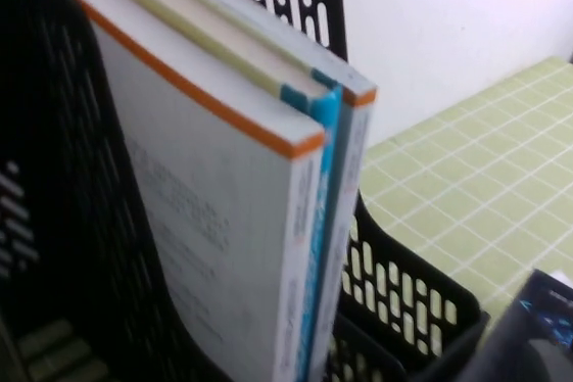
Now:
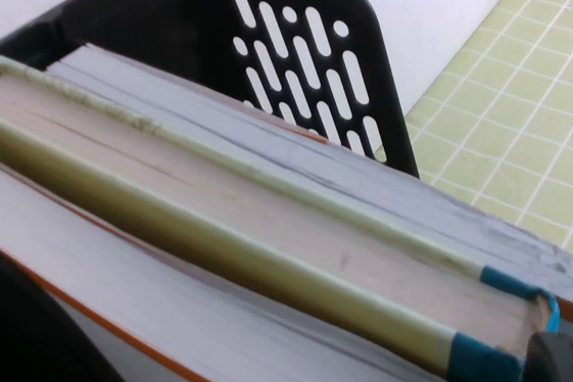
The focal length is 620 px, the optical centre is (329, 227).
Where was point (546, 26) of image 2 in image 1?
[530, 107]
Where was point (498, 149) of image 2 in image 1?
[455, 178]
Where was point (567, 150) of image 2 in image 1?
[510, 193]
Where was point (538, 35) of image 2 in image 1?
[521, 112]
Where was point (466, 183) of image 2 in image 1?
[420, 192]
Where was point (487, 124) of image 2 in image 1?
[454, 159]
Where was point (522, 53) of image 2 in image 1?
[502, 120]
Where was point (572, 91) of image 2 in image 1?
[532, 155]
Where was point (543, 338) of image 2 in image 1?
on the gripper
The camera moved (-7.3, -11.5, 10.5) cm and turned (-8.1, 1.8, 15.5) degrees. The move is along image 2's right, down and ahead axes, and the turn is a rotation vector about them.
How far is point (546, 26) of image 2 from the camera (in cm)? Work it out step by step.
Match in image 1: (530, 107)
Lens distortion: small
Without the rotation = (530, 107) rotated by (8.1, -1.8, -15.5) degrees = (465, -34)
Parallax in x = 465 − 546 = -81 px
Pixels from centre = 465 − 329 = 136 px
Depth = (focal length × move right − pixels from centre × move ahead) / parallax = (620 × (-7.3) − 136 × 10.5) / (-81) = (-4526 − 1428) / (-81) = -5954 / (-81) = 73.5 cm
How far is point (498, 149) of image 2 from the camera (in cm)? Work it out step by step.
Match in image 1: (455, 178)
Lens distortion: small
Without the rotation = (455, 178) rotated by (8.1, -1.8, -15.5) degrees = (408, 60)
Parallax in x = 408 − 498 = -90 px
Pixels from centre = 408 − 329 = 79 px
Depth = (focal length × move right − pixels from centre × move ahead) / parallax = (620 × (-7.3) − 79 × 10.5) / (-90) = (-4526 − 829.5) / (-90) = -5355.5 / (-90) = 59.5 cm
